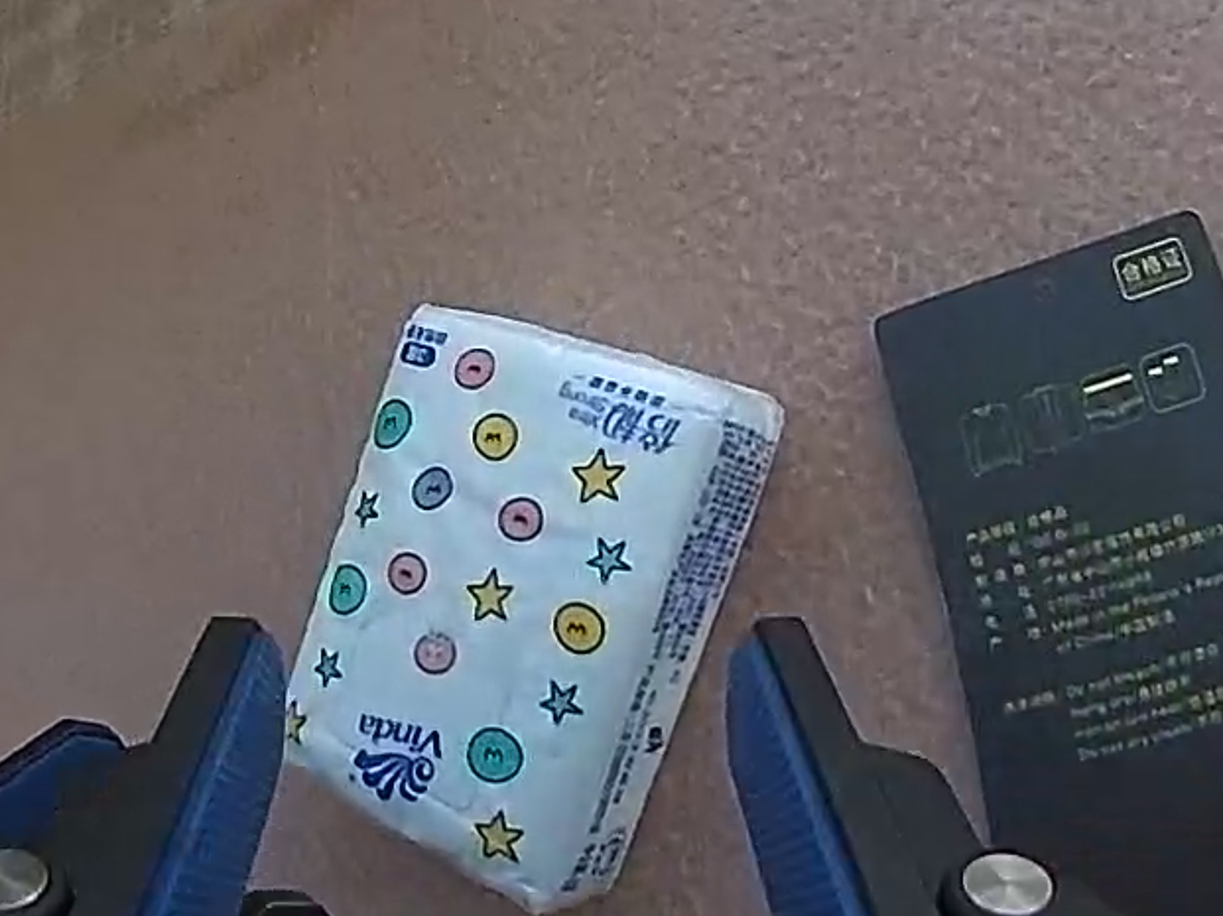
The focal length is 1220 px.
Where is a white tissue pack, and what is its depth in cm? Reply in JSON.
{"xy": [526, 588], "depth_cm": 15.8}
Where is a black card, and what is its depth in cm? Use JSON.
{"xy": [1147, 548], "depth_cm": 14.1}
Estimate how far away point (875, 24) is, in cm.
18.1
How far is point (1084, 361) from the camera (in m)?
0.15
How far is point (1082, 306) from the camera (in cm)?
15.3
